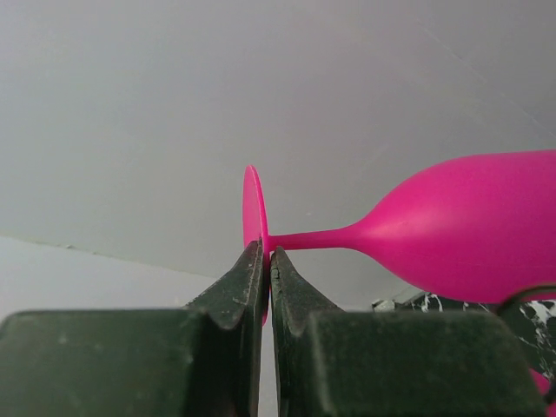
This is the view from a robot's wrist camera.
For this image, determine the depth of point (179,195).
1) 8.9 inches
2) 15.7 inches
2
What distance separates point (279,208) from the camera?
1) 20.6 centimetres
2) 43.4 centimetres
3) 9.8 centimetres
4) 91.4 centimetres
2
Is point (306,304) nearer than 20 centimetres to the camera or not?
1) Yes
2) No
1
